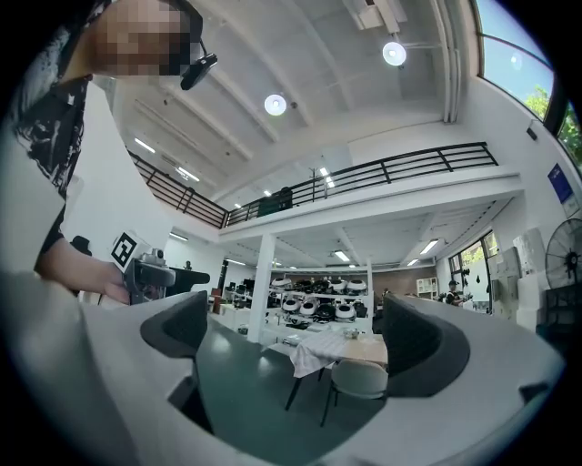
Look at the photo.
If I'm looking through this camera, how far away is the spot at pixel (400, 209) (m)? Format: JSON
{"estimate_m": 1.85}
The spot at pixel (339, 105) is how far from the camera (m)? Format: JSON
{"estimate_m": 3.60}
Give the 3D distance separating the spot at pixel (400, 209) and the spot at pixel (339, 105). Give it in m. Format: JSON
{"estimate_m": 4.30}
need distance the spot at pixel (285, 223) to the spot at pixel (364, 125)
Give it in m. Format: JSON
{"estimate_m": 3.70}
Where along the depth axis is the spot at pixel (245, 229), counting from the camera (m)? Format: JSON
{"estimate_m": 3.92}
